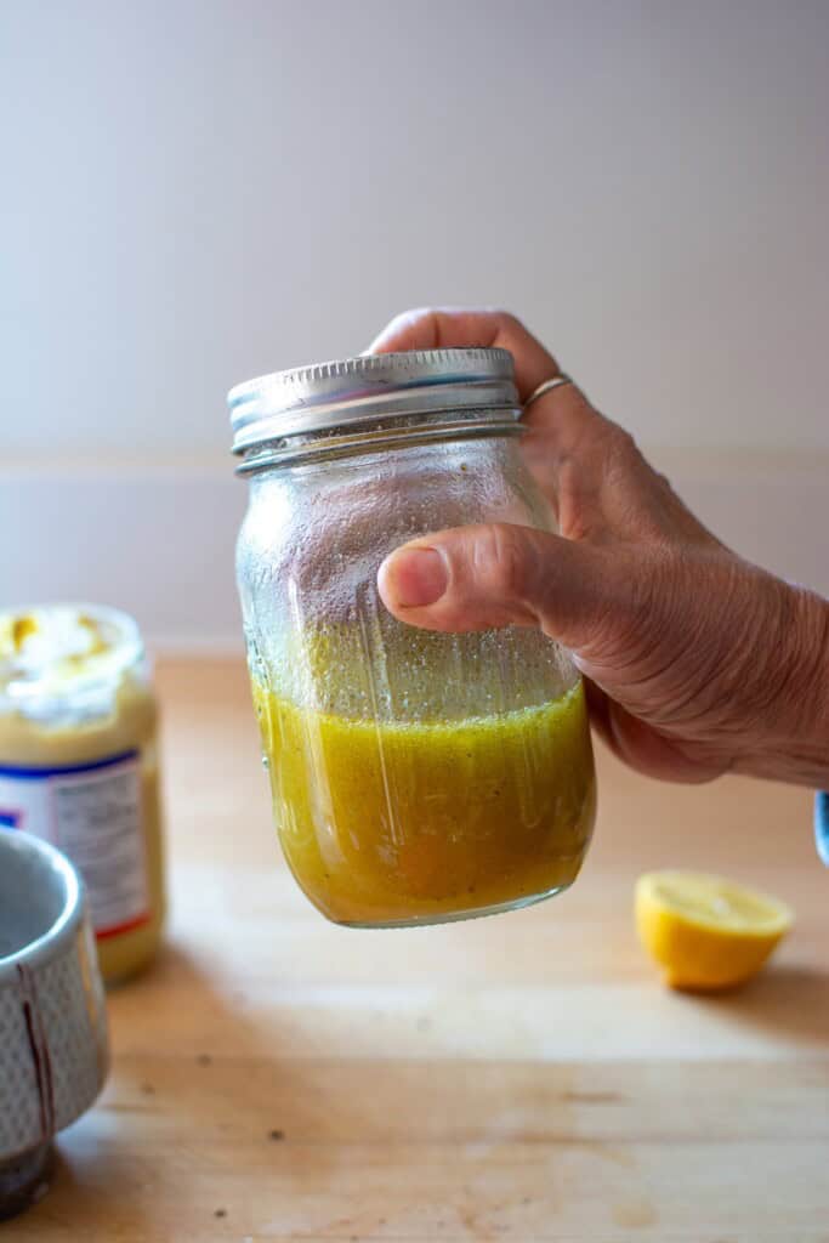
Identify whichever of the silver metal jar lid and the lemon half lies farther from the camera.
The lemon half
In this image, is the glass mason jar seen at x=393, y=692 narrower than 50mm? (Y/N)
N
Determine the distance from the glass mason jar seen at x=393, y=692 to the lemon half seen at x=708, y=928.
196mm
Give me the longest visible dimension of the glass mason jar seen at x=393, y=692.
141mm
